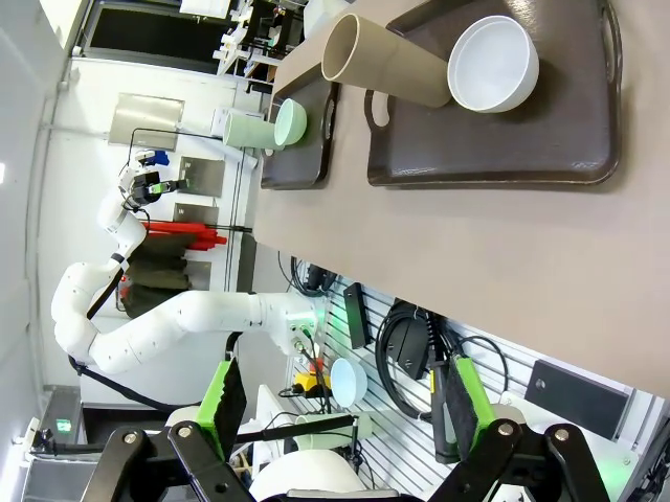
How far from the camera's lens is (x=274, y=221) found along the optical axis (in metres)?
1.03

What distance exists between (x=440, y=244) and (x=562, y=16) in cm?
32.2

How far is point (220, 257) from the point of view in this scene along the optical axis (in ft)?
14.57

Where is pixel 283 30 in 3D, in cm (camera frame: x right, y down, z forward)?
(-45.6, -197.8, 286.2)

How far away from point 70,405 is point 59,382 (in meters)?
0.39

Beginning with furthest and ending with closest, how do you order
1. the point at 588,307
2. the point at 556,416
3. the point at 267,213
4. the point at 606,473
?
the point at 267,213, the point at 556,416, the point at 606,473, the point at 588,307

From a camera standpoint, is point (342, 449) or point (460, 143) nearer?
point (460, 143)

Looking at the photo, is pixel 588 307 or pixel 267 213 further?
pixel 267 213

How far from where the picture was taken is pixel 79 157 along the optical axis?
11.381 ft

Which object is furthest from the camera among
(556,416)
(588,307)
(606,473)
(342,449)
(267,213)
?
(267,213)

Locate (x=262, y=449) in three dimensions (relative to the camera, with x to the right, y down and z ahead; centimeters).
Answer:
(-25.4, 65.4, 118.4)

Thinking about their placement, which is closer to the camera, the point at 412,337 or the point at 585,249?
the point at 585,249

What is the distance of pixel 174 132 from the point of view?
12.851 feet

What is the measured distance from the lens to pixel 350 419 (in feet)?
2.42

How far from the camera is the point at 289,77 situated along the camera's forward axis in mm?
1018

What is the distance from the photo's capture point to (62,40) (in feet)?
9.29

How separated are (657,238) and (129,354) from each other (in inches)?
41.61

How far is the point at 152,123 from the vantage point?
148.87 inches

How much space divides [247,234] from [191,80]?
199.3cm

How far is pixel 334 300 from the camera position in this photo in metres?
0.99

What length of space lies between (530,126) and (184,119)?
4340 mm

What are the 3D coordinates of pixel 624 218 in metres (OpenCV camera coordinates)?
(0.252, -0.036, 0.264)

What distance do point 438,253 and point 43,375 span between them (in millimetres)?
5028
